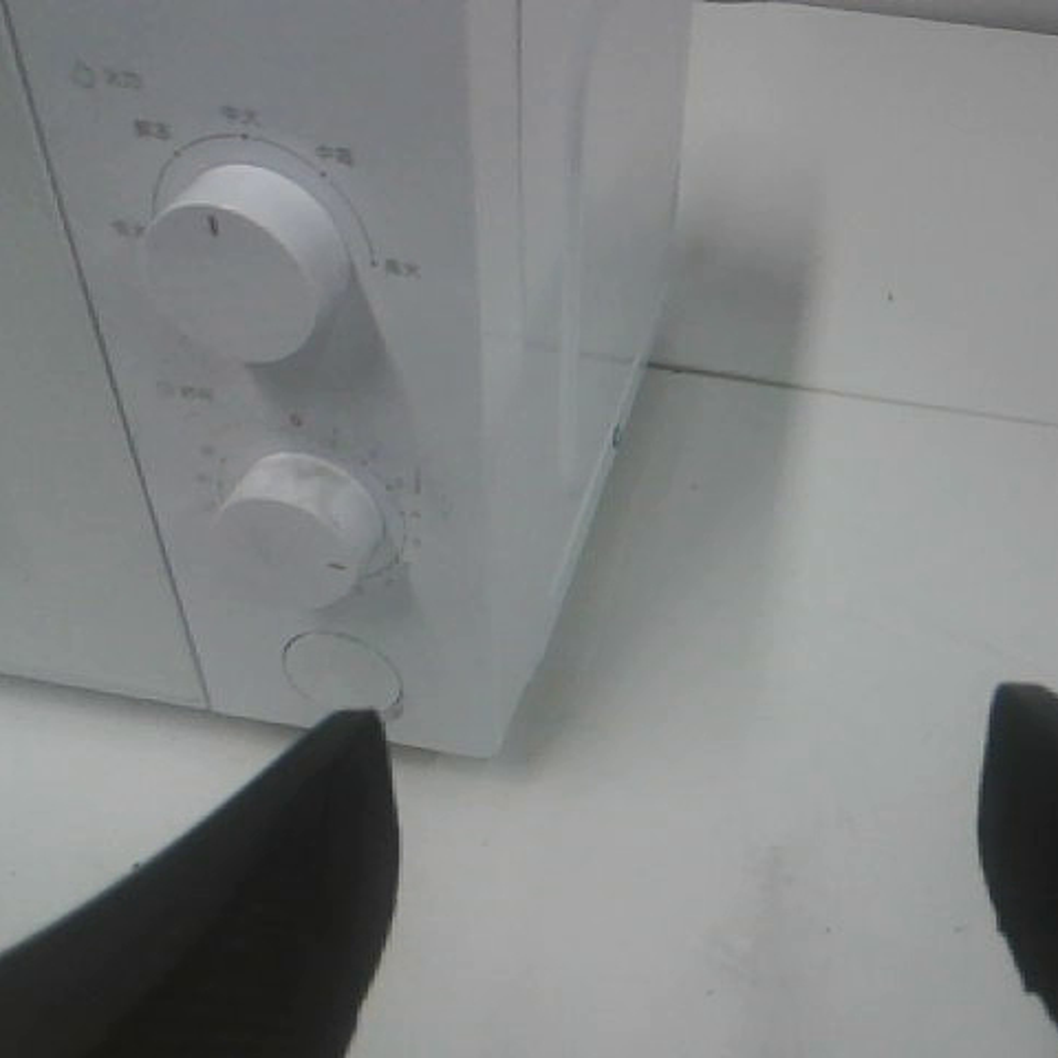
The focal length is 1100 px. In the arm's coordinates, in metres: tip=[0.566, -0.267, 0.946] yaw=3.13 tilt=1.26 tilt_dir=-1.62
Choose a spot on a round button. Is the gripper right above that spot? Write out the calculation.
Round button: pixel (340, 668)
Going straight down, the gripper lands: below the picture
Gap right in the picture ≈ -0.074 m
Gap up in the picture ≈ 0.138 m
Picture right, in the arm's axes = (cos(yaw), sin(yaw)) = (cos(3.13), sin(3.13)) = (-1.000, 0.012)
Picture up, in the arm's axes = (-sin(yaw), cos(yaw)) = (-0.012, -1.000)
Move = gap right × picture right + gap up × picture up = -0.074 × (-1.000, 0.012) + 0.138 × (-0.012, -1.000) = (0.072, -0.139) m
Target = tip + move = (0.566, -0.267) + (0.072, -0.139) = (0.638, -0.406) m
Length of the move = √(0.072² + (-0.139)²) = 0.157 m
Lined up (within 0.02 m)? 0.157 ≥ 0.02, so no
